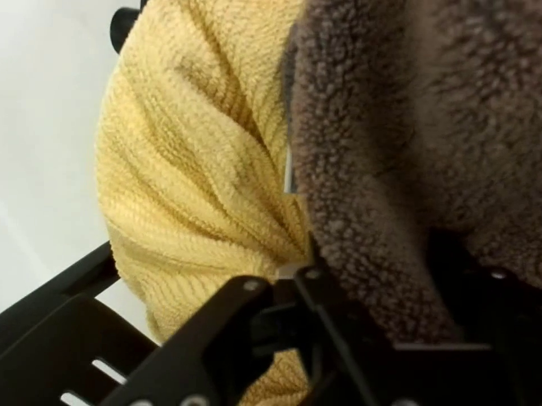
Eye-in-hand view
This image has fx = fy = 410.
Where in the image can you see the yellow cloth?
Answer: (198, 158)
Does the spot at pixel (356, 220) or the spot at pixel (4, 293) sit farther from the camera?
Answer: the spot at pixel (4, 293)
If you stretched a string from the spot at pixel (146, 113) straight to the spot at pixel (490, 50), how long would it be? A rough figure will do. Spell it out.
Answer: sixteen centimetres
